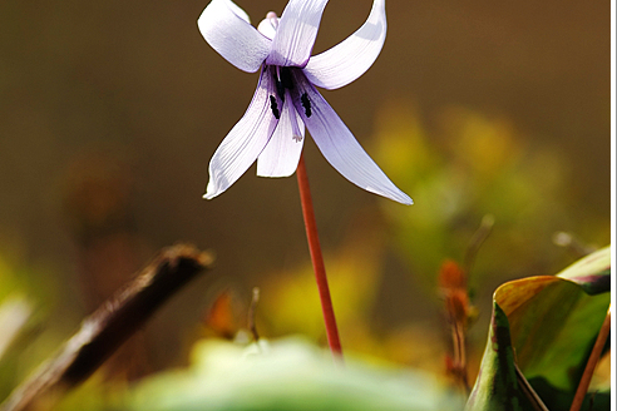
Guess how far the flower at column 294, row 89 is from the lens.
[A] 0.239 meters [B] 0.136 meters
[A]
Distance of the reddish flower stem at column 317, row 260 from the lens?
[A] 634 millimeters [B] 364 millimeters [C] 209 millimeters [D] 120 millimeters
[C]
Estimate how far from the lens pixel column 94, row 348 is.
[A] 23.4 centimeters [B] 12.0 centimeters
[A]
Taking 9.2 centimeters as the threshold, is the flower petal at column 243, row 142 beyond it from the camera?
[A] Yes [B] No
[A]
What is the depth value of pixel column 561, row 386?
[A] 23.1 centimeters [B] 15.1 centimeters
[A]
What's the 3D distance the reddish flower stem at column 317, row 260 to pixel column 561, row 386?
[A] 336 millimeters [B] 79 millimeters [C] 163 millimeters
[B]
